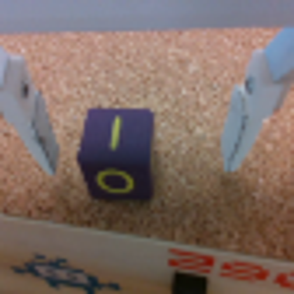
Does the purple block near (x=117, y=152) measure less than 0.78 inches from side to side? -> No
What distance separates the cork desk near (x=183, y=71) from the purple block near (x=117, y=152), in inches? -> Roughly 4 inches
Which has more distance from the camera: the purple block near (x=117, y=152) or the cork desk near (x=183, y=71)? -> The cork desk
